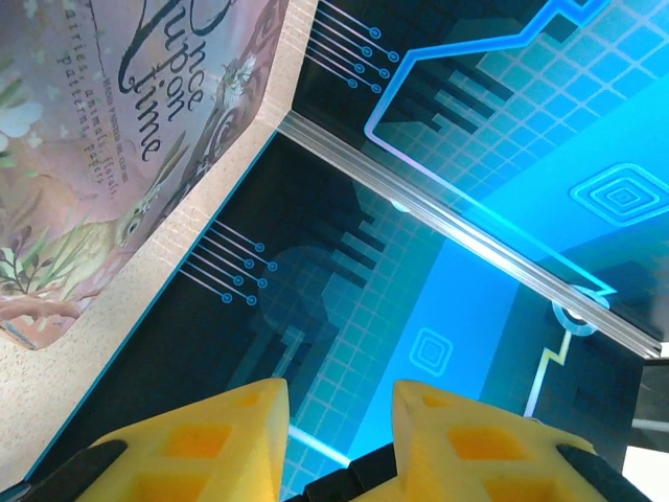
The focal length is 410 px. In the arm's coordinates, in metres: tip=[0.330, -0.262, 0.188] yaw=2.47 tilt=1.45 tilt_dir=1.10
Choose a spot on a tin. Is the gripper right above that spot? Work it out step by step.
Tin: pixel (115, 157)
Where the gripper would land: left of the picture
Offset right in the picture: about 0.008 m
Offset up in the picture: about -0.050 m
Picture right, in the arm's axes = (cos(yaw), sin(yaw)) = (cos(2.47), sin(2.47)) = (-0.783, 0.622)
Picture up, in the arm's axes = (-sin(yaw), cos(yaw)) = (-0.622, -0.783)
Move = offset right * picture right + offset up * picture up = 0.008 * (-0.783, 0.622) + (-0.050) * (-0.622, -0.783) = (0.025, 0.044) m
Target = tip + move = (0.330, -0.262) + (0.025, 0.044) = (0.355, -0.218) m
Distance to move = sqrt(0.025^2 + 0.044^2) = 0.051 m
Lined up (within 0.02 m)? 0.051 >= 0.02, so no
